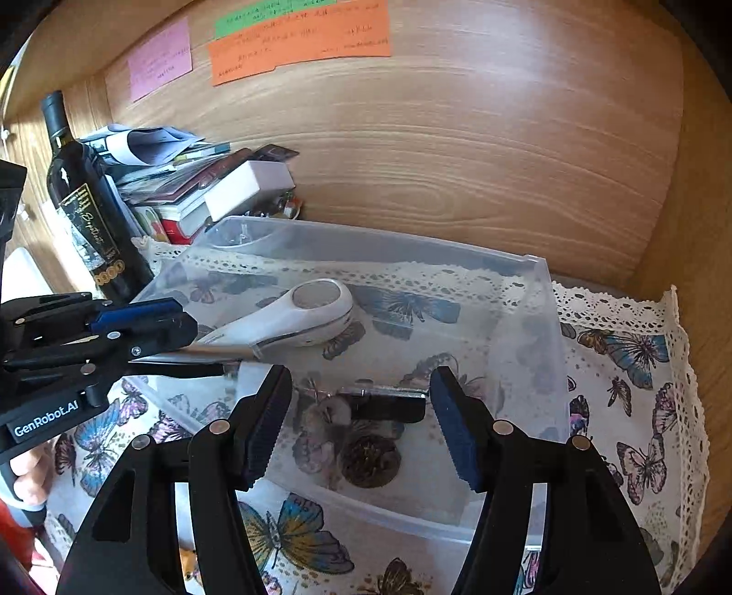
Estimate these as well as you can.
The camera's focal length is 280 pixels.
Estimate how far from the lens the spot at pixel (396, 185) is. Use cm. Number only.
27.0

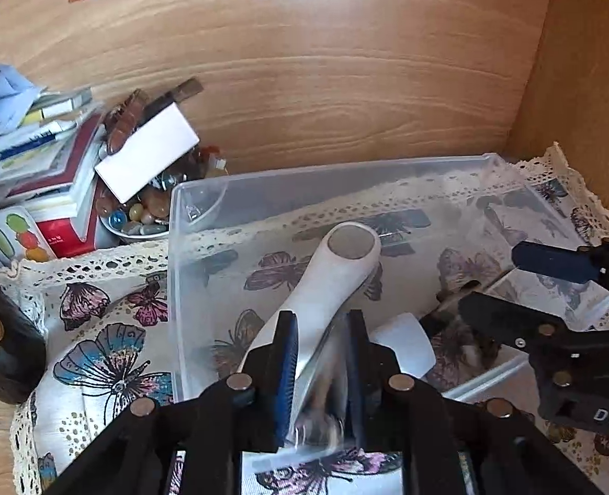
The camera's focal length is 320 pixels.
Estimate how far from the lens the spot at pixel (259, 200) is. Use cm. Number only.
22.2

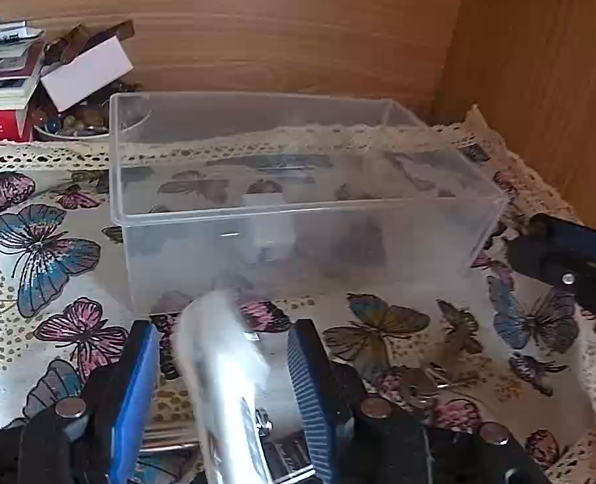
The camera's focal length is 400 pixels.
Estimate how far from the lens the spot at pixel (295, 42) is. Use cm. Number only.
41.0

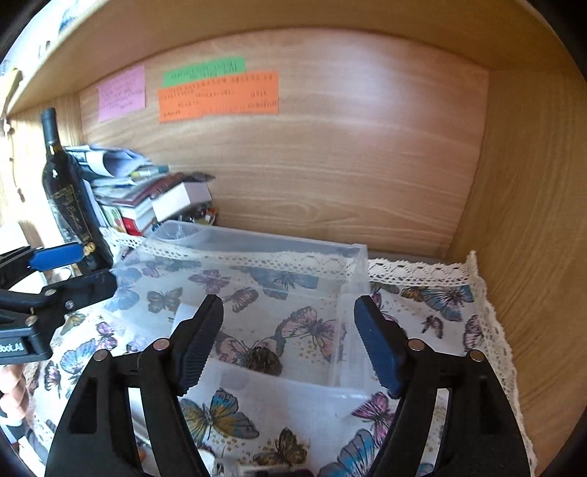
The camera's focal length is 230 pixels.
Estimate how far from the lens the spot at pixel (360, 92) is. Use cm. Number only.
24.0

